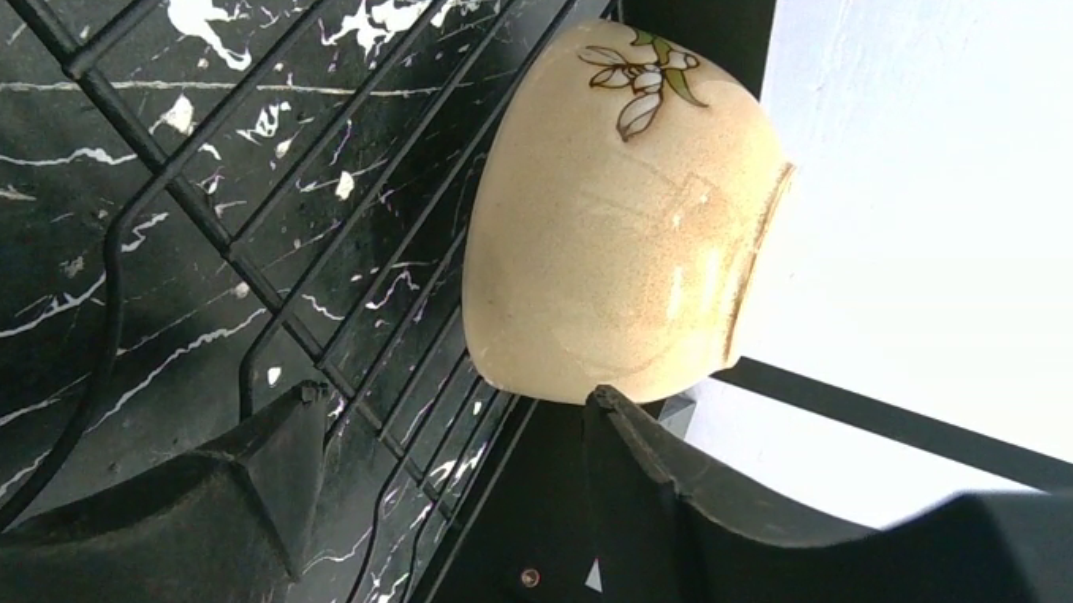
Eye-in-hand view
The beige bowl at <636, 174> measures 74 mm across.
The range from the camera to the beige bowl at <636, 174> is 171 mm.
